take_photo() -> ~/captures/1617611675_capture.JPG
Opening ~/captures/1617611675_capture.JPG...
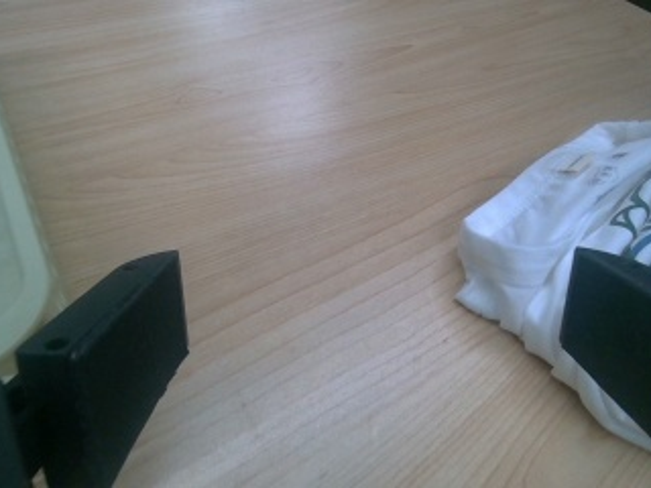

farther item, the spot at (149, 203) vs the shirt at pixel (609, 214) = spot at (149, 203)
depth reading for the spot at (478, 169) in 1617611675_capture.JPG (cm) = 28.0
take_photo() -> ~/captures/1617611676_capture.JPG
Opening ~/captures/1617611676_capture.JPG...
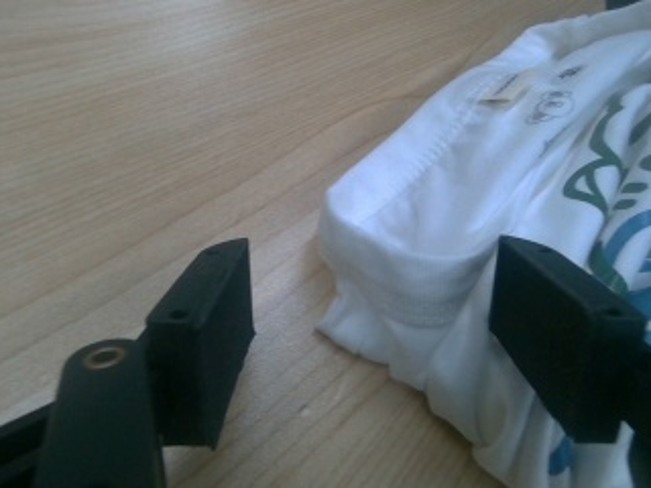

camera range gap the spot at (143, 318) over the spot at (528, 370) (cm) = 4.2
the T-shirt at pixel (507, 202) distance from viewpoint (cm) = 11.3
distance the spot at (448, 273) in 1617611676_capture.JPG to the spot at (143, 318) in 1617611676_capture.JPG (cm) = 8.2
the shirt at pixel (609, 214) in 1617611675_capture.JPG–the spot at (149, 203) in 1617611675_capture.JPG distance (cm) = 22.5
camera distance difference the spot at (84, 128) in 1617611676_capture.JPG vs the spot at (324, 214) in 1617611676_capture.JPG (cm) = 2.5
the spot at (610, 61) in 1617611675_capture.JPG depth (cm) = 39.3
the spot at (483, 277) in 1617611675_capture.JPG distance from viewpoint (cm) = 20.6
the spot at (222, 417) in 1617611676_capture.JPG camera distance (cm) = 8.1
